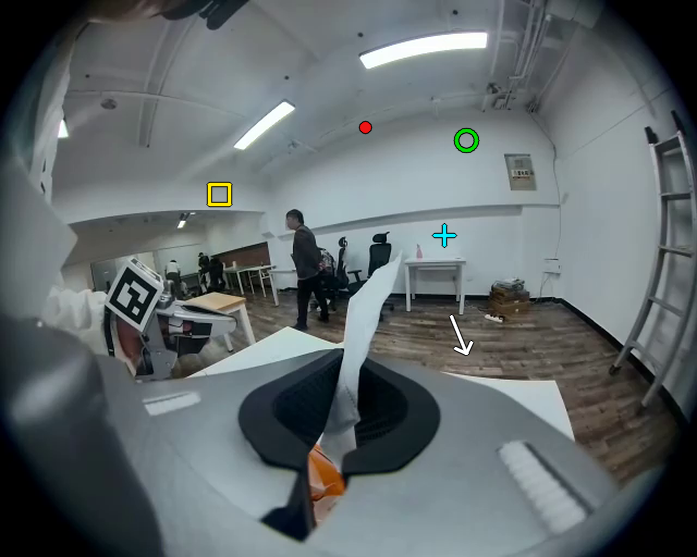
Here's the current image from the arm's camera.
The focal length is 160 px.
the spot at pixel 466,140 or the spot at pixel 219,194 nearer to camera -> the spot at pixel 466,140
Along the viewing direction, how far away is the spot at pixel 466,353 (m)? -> roughly 1.13 meters
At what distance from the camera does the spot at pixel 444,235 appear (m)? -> roughly 1.99 meters
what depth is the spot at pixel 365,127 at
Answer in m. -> roughly 2.02 meters
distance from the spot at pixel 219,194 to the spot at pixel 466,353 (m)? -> roughly 4.18 meters
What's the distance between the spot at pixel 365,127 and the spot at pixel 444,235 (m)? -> roughly 2.01 meters
